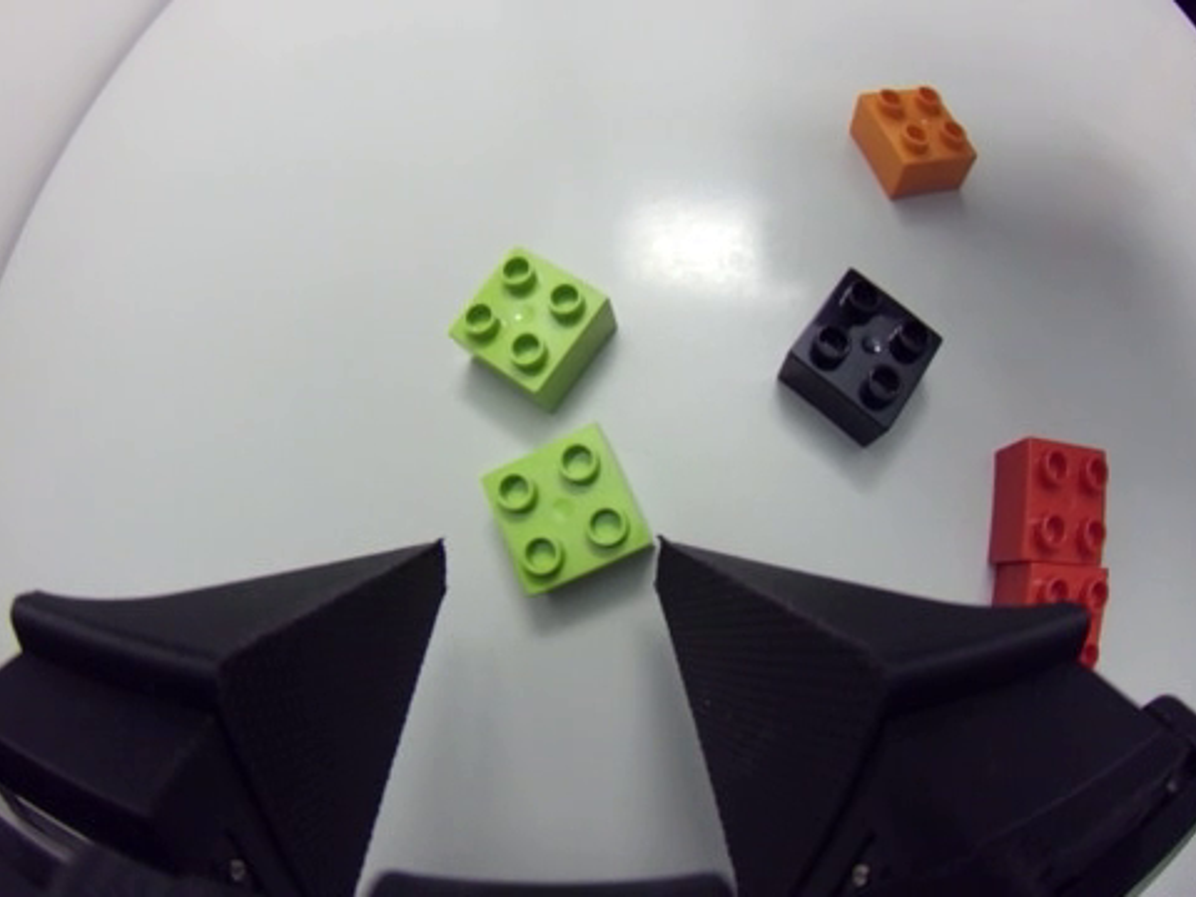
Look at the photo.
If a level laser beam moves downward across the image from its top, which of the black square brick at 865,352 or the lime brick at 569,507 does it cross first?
the black square brick
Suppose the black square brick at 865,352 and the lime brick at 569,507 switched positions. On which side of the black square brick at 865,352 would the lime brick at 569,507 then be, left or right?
right
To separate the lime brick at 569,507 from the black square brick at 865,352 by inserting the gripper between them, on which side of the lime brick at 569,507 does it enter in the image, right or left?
right
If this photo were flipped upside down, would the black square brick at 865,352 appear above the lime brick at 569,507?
no
